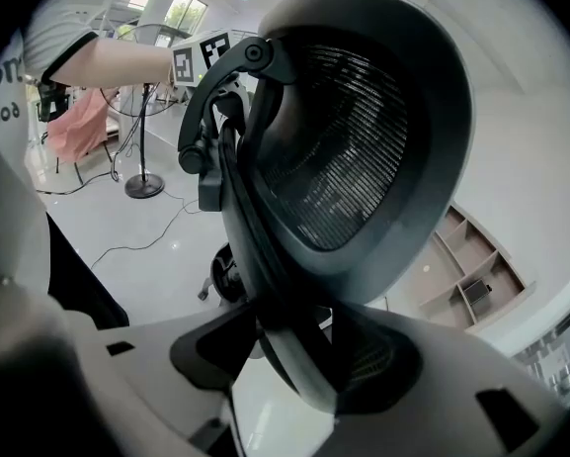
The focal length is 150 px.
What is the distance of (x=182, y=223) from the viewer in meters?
1.179

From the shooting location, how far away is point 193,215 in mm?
1275

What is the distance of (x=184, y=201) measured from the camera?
1314 millimetres

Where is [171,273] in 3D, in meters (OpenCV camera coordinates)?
(-0.816, 0.319, 0.907)

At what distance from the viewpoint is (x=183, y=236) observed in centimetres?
111.1

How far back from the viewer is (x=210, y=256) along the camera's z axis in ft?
3.693

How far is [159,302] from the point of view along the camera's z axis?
76.3 centimetres

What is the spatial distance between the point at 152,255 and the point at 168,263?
14.6 cm

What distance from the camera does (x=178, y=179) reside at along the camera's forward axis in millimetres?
1432

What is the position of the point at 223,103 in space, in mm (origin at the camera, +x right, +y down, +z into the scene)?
(-118, -237, 226)

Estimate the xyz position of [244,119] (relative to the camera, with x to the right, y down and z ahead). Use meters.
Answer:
(-0.085, -0.225, 0.265)

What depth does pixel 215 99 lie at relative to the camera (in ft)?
0.676

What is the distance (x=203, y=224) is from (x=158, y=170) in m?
0.955

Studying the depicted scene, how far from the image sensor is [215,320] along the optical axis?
7.4cm
